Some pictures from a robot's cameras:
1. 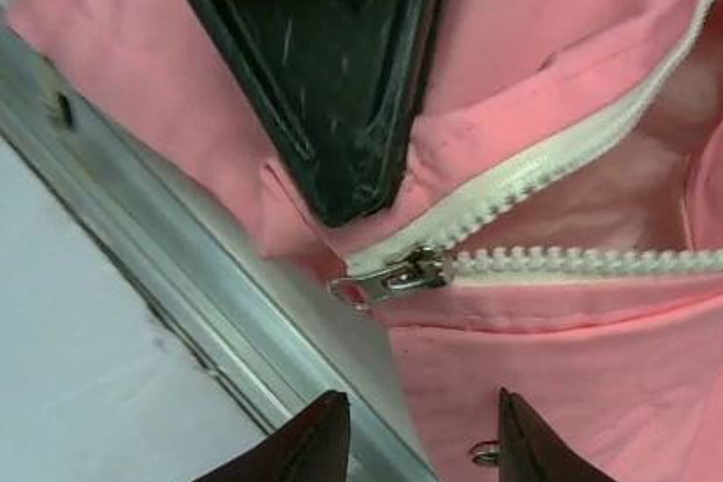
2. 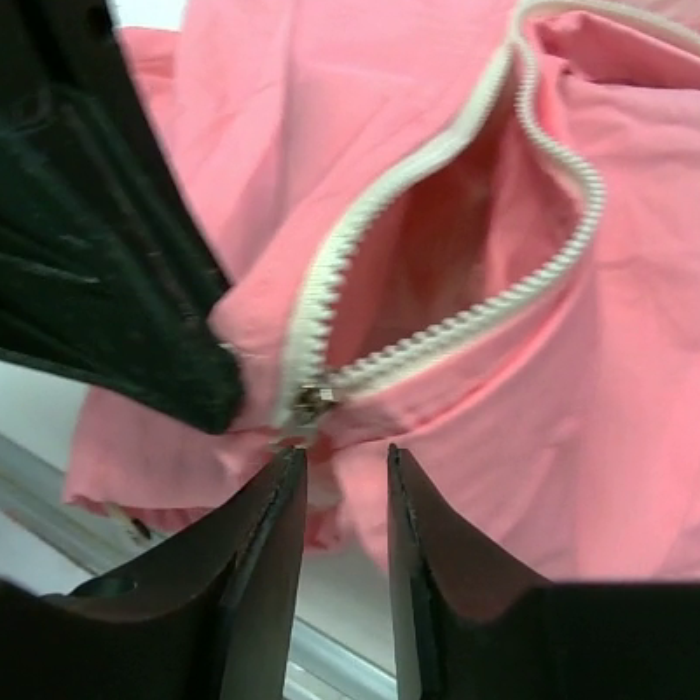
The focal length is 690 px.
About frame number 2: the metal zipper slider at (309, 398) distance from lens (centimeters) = 14.6
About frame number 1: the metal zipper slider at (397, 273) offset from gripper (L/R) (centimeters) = left: 0.4
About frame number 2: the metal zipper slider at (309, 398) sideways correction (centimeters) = left: 0.7
